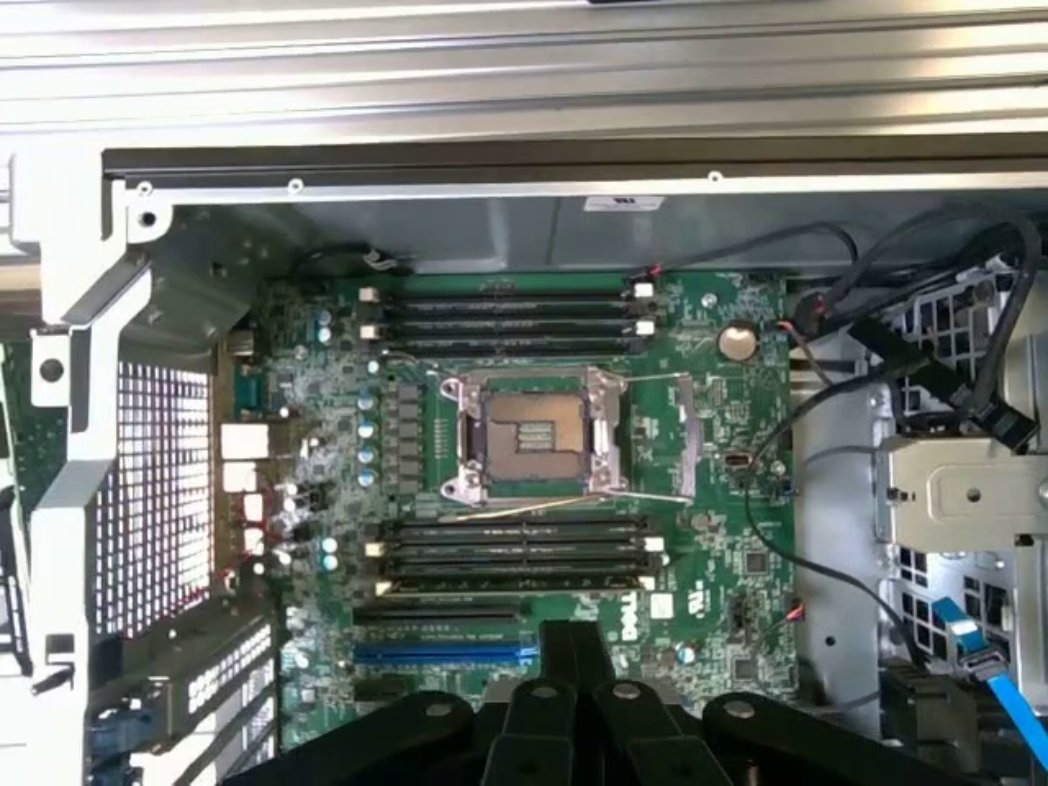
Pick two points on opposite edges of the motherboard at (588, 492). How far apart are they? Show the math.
Actual size: about 28.6 cm
Edge pixels: (268, 515), (787, 479)
Size in pixels = sqrt((787 - 268)^2 + (515 - 479)^2) = 520 px
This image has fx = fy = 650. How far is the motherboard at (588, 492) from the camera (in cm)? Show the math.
Depth = focal length * actual size / size in pixels = 650 * 28.6 / 520 = 35.8 cm
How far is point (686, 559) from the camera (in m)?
0.35
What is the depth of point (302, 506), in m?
0.35
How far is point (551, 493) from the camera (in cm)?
35.3
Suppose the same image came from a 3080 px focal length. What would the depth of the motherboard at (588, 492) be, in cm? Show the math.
Depth = focal length * actual size / size in pixels = 3080 * 28.6 / 520 = 169.4 cm
